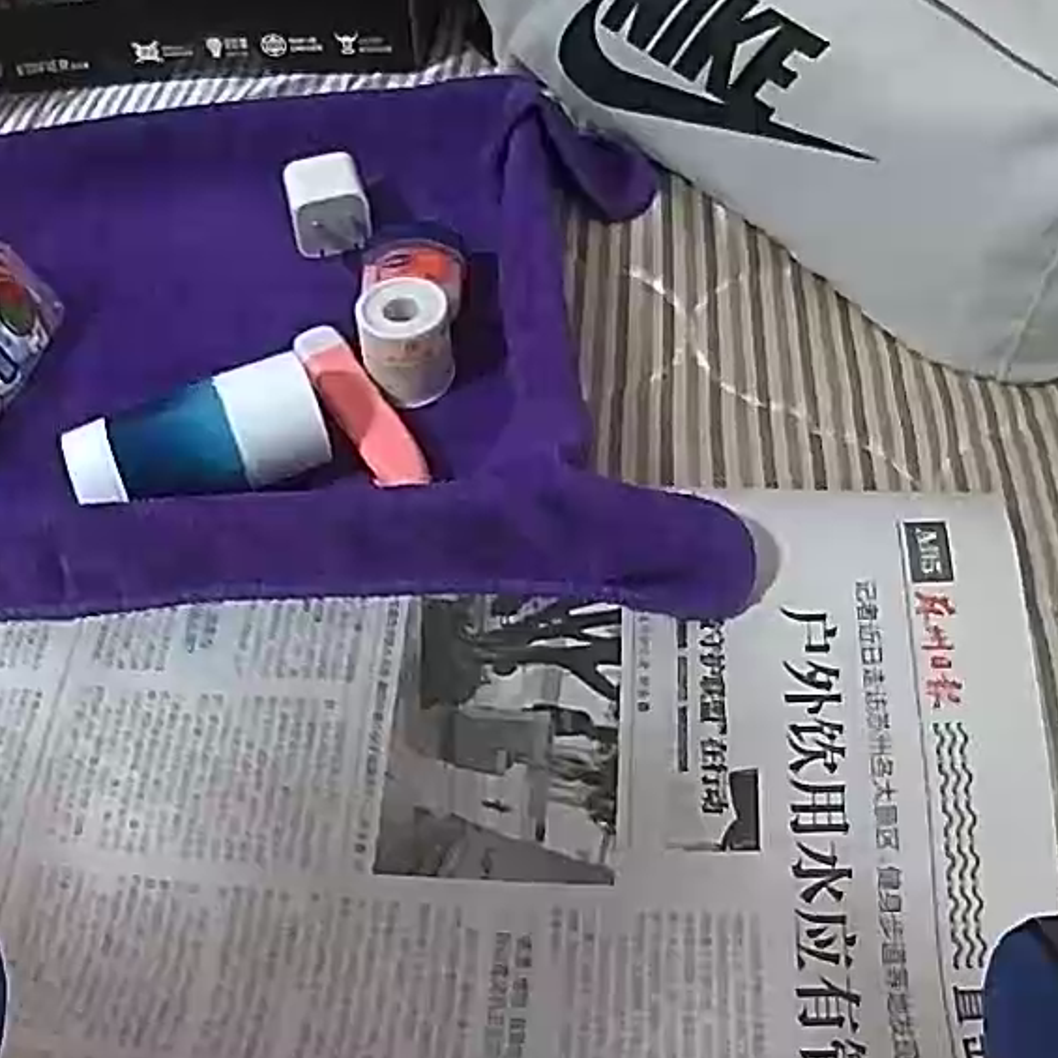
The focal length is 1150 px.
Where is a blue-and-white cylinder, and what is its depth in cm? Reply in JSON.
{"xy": [203, 427], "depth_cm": 31.8}
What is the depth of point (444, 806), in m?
0.290
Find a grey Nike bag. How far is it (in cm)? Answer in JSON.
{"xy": [942, 6], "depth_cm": 29.3}
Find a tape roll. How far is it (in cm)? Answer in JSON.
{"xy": [405, 336], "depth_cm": 33.9}
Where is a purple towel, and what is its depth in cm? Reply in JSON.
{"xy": [137, 549], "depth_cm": 30.6}
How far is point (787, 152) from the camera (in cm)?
35.7
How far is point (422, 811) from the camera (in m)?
0.289
